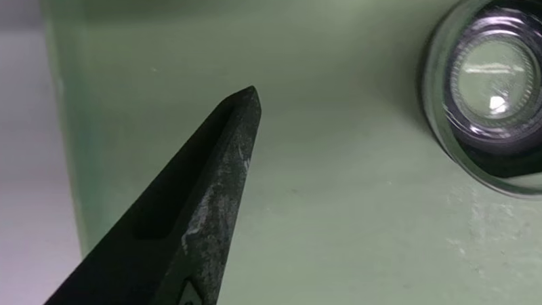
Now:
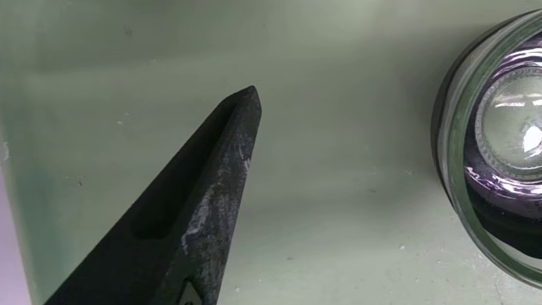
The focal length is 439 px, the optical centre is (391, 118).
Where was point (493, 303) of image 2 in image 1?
[464, 232]
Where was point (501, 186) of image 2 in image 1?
[475, 131]
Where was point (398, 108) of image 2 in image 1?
[388, 64]
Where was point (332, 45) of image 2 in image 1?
[336, 10]
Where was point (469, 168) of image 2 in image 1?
[446, 114]
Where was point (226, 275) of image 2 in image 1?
[240, 202]
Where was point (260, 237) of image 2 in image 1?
[270, 170]
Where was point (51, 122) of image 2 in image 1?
[97, 66]
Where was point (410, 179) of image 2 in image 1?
[397, 124]
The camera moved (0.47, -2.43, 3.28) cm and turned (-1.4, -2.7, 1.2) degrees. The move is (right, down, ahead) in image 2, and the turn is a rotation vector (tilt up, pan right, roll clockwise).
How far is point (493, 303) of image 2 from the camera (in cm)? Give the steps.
Same point in image 1: (464, 232)
Lens distortion: small
Without the rotation = (464, 232) rotated by (1.4, 2.7, -1.2) degrees = (487, 220)
Disparity in y = 220 - 303 = -83 px
Pixels from centre = 220 - 118 = 102 px
Depth = (focal length * move down - pixels from centre * move ahead) / disparity = (439 * (-2.43) - 102 * 3.28) / (-83) = (-1066.77 - 334.56) / (-83) = -1401.33 / (-83) = 16.9 cm
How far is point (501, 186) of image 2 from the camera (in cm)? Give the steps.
Same point in image 1: (475, 131)
Lens distortion: small
Without the rotation = (475, 131) rotated by (1.4, 2.7, -1.2) degrees = (497, 118)
Disparity in y = 118 - 186 = -68 px
Pixels from centre = 118 - 118 = 0 px
Depth = (focal length * move down - pixels from centre * move ahead) / disparity = (439 * (-2.43) - 0 * 3.28) / (-68) = (-1066.77 - 0) / (-68) = -1066.77 / (-68) = 15.7 cm
